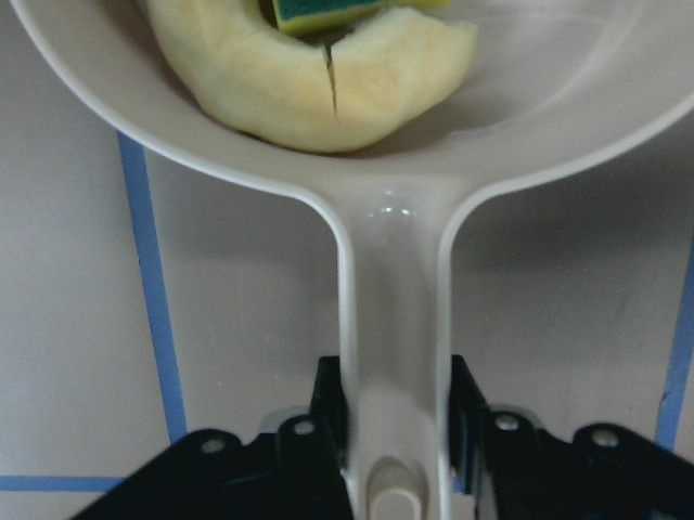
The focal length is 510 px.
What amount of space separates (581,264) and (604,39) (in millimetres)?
90

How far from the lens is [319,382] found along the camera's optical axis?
0.14 m

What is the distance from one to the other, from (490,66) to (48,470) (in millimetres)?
278

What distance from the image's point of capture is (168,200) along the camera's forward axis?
0.21m

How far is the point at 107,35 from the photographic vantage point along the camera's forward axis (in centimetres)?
15.7

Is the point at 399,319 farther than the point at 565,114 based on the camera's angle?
No

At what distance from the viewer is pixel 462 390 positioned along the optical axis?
0.431 ft

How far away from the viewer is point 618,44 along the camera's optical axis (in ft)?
0.58

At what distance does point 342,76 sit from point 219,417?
16.9 centimetres

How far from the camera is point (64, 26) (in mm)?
142

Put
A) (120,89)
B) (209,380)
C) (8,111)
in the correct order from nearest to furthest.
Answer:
(120,89), (8,111), (209,380)

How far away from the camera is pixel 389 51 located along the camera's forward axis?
0.16 m

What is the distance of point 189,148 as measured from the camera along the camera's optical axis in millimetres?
141

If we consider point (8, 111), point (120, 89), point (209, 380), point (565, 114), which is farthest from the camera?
point (209, 380)

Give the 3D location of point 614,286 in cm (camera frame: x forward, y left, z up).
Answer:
(22.1, -11.3, -1.2)

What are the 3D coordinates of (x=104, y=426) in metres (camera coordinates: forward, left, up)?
(0.245, 0.121, -0.081)

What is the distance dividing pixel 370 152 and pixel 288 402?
0.13 metres

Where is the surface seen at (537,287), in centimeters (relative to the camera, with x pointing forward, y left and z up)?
(22.1, -7.9, -1.3)

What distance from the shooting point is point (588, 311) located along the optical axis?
22.4cm

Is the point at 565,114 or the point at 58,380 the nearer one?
the point at 565,114

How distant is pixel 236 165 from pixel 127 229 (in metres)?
0.10

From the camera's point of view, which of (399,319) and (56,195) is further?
(56,195)

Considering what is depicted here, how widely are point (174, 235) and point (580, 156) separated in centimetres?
16.0
